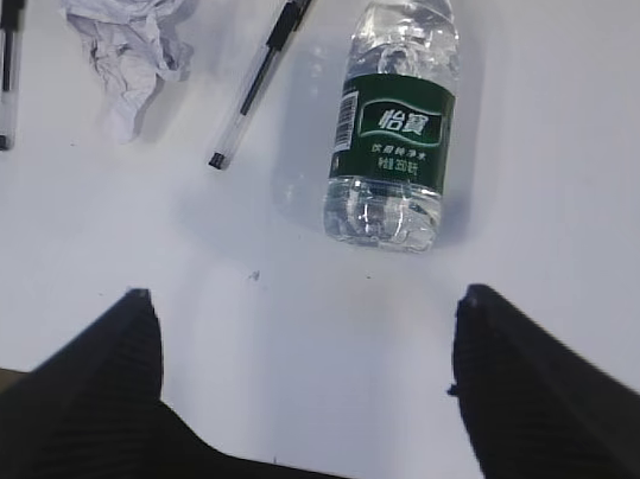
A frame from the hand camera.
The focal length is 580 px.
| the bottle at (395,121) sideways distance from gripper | Right: 4.9 cm |
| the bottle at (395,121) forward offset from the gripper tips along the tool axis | 17.0 cm |
